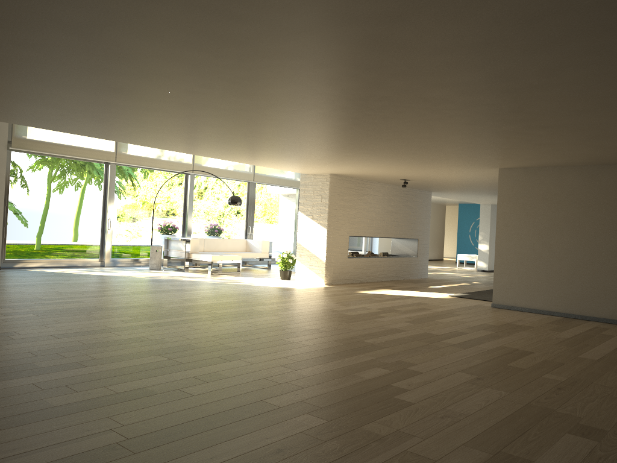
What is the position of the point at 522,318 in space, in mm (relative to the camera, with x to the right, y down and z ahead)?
(2653, 1156, 6618)

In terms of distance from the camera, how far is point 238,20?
260 centimetres

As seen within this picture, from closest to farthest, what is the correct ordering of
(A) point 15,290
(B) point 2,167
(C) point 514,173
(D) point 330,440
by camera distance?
(D) point 330,440 → (A) point 15,290 → (C) point 514,173 → (B) point 2,167

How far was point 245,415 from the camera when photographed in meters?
2.71

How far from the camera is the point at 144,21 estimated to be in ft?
8.78

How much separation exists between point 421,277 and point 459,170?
445cm

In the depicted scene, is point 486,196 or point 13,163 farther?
point 486,196

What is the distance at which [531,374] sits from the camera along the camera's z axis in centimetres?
383

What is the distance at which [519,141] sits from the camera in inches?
212

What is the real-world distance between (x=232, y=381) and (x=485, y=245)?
13.3 meters

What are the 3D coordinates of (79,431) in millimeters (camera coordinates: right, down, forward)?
(-1024, 925, 2393)

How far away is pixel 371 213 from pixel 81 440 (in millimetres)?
8407

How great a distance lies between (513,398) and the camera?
3.24 m

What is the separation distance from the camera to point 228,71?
137 inches

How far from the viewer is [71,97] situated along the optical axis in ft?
14.7

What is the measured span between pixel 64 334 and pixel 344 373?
2346mm

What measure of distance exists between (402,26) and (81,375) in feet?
8.84

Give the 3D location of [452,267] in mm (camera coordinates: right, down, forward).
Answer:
(4484, 1347, 16602)

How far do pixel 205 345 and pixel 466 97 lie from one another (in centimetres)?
272

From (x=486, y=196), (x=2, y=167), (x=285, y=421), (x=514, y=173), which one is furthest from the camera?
(x=486, y=196)

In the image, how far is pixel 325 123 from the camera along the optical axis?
4.98 metres

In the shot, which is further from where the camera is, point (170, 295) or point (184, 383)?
point (170, 295)

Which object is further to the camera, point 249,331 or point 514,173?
point 514,173
